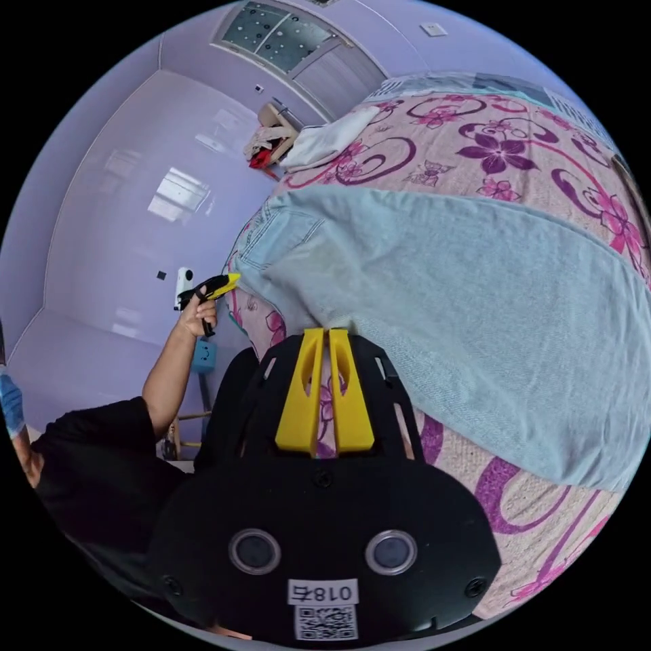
* **the spot at (355,388) depth estimate:** 0.080 m
* **the spot at (221,195) distance from viewpoint:** 1.796 m
* **estimated depth of the spot at (485,331):** 0.162 m
* **the spot at (274,340) range from camera:** 0.375 m
* **farthest of the spot at (468,312) and the spot at (199,187):** The spot at (199,187)
* **the spot at (355,388) to the spot at (274,340) straight line:** 0.319 m
* **camera depth of the spot at (333,198):** 0.306 m
